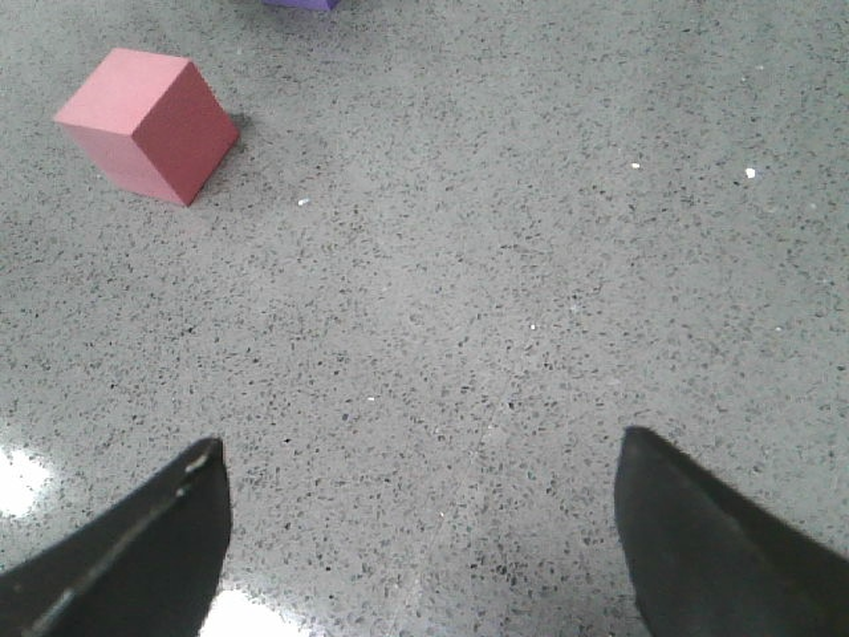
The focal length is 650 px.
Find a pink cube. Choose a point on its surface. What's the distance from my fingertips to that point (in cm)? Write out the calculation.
Where the fingertips would meet: at (437, 482), depth ≈ 11.7 cm
Pink cube: at (146, 116), depth ≈ 34.6 cm
Ahead = object depth - fingertip depth = 34.6 - 11.7 = 22.9 cm
Right of the fingertips ≈ -14.7 cm
Down from the fingertips ≈ -13.0 cm
Straight-line distance = sqrt(ahead^2 + right^2 + down^2) = sqrt(22.9^2 + (-14.7)^2 + (-13.0)^2) = 30.2 cm
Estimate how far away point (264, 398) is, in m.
0.313
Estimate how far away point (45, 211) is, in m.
0.413
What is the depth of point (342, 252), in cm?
34.8
